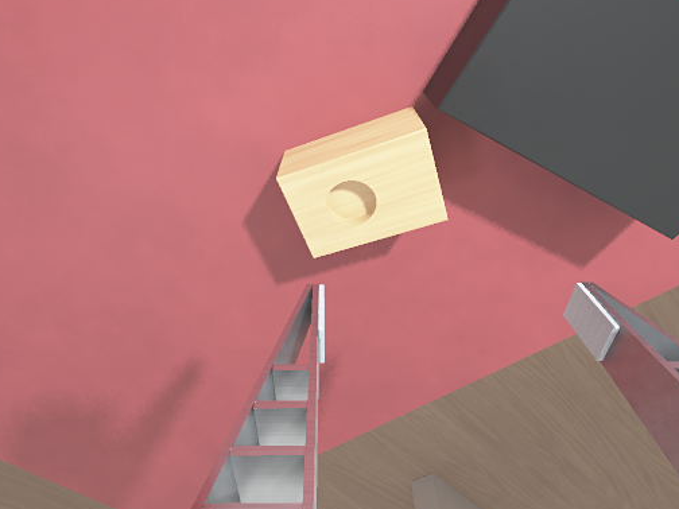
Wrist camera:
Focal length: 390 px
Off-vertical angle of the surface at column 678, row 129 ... 90°
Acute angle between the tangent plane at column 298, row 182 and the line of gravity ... 90°
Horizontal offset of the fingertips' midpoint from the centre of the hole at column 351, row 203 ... 2.5 centimetres
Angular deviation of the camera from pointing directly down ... 35°
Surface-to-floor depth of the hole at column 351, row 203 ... 0.6 centimetres
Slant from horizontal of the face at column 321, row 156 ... 89°
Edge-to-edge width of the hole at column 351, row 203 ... 2.2 centimetres
